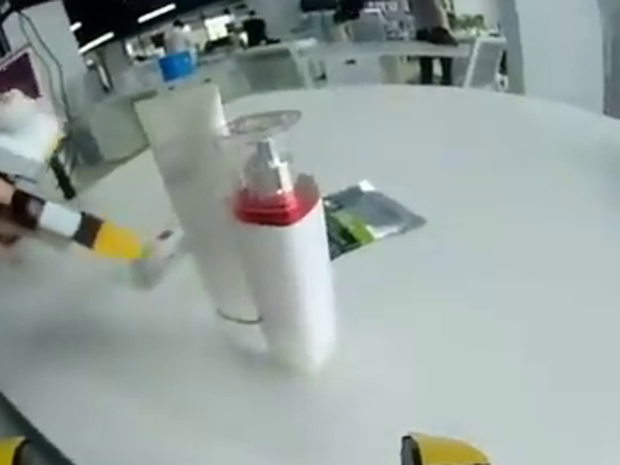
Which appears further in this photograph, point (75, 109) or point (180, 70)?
point (75, 109)

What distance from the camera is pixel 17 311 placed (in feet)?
1.109

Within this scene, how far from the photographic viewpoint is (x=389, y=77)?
246.7cm

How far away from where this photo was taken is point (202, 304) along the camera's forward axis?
12.32 inches

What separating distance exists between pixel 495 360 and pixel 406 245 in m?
0.152

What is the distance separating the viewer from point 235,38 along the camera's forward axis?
5.175 meters

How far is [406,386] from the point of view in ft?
0.720

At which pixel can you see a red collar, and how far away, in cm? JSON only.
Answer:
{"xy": [279, 204], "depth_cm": 17.3}

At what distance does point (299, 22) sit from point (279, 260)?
19.268ft

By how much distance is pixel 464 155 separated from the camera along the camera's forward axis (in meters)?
0.537

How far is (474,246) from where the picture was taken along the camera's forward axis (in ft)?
1.106

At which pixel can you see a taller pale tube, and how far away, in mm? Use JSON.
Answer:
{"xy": [192, 182], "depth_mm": 193}

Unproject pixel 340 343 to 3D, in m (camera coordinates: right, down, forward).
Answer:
(0.025, 0.080, 0.257)

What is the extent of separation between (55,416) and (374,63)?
8.132ft

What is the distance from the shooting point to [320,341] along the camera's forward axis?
226 mm

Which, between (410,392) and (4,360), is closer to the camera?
(410,392)

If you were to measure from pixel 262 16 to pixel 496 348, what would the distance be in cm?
600.3

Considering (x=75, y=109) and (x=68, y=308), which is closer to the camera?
(x=68, y=308)

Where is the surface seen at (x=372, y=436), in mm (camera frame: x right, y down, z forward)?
(44, 119, 190)
